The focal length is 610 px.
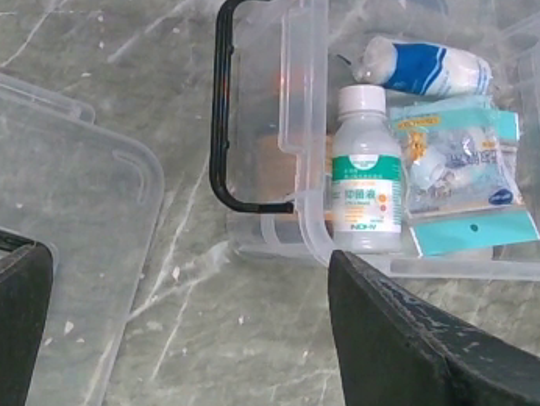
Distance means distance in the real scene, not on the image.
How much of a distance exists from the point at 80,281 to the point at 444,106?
24.4 centimetres

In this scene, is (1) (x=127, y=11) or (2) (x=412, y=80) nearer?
(1) (x=127, y=11)

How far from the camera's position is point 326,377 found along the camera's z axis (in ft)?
1.262

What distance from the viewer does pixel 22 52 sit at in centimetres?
33.1

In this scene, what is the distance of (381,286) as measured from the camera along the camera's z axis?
129mm

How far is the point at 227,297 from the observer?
36.5 centimetres

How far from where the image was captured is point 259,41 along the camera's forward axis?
15.20 inches

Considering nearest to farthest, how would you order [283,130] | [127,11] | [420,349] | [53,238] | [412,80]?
1. [420,349]
2. [283,130]
3. [53,238]
4. [127,11]
5. [412,80]

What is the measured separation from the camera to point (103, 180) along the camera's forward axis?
1.122ft

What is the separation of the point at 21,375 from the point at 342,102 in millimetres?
282

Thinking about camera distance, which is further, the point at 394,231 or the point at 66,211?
the point at 394,231

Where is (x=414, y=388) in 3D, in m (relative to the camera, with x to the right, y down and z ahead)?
(0.023, 0.029, 0.100)

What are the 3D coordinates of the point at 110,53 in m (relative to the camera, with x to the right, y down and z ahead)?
(-0.094, -0.088, 0.350)

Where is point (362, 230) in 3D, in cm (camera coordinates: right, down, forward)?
(5.2, 1.5, 35.4)

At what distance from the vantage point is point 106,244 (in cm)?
34.0

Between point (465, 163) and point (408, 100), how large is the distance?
5.4 centimetres

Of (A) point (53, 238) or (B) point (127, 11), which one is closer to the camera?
(A) point (53, 238)

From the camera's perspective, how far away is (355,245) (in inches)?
13.98

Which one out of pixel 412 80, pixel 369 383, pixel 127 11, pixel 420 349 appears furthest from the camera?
pixel 412 80

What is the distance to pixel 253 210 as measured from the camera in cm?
29.1

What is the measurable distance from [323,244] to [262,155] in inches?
5.27

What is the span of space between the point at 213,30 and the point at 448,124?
0.157m

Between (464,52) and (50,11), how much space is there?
0.864ft
